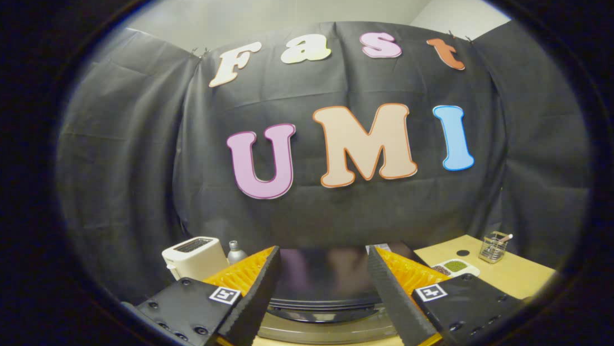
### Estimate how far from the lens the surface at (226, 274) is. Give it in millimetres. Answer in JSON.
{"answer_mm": 91}

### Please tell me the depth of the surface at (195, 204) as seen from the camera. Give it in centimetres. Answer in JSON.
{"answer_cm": 73.6}

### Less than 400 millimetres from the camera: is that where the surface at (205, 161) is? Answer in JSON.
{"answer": false}

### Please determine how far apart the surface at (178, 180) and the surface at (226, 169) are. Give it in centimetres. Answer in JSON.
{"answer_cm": 31.5}

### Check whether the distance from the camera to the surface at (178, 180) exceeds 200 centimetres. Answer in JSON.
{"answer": false}

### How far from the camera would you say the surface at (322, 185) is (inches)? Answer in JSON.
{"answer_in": 25.4}

